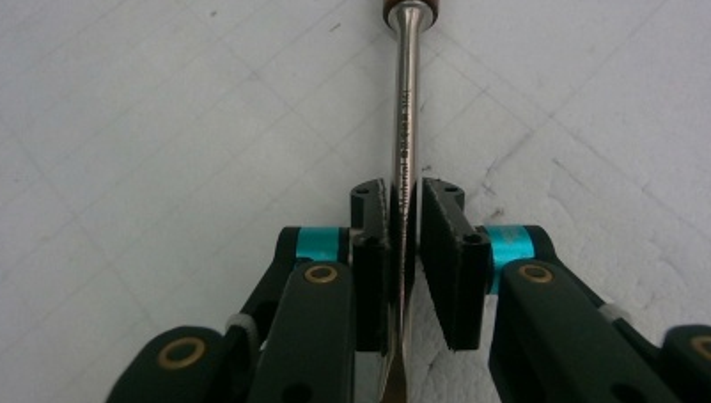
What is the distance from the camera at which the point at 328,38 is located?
131 millimetres

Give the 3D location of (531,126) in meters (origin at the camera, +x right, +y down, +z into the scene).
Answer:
(0.055, -0.023, 0.118)

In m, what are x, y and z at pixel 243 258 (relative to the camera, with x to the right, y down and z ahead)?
(-0.032, 0.016, 0.112)

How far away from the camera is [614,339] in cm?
5.2

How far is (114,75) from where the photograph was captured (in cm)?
13.2

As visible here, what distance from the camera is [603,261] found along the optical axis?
106 mm

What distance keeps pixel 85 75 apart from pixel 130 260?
0.07m

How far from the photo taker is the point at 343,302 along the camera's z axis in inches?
2.36

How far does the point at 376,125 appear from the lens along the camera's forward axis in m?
0.12

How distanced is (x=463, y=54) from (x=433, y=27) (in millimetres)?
14

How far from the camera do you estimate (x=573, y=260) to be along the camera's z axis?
107 mm

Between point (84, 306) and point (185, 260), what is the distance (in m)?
0.03

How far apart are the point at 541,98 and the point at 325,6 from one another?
80mm

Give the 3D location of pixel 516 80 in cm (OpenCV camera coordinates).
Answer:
(5.2, -3.9, 12.3)

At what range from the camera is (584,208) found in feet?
0.36

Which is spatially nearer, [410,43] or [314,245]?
[314,245]

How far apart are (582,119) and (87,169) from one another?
0.513ft

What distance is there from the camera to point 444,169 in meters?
0.12

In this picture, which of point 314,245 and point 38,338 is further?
point 38,338

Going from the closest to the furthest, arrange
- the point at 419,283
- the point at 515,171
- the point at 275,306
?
the point at 275,306
the point at 419,283
the point at 515,171

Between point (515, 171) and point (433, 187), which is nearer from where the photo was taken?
point (433, 187)

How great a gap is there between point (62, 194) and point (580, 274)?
0.16 metres

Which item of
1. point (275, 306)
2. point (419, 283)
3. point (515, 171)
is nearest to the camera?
point (275, 306)
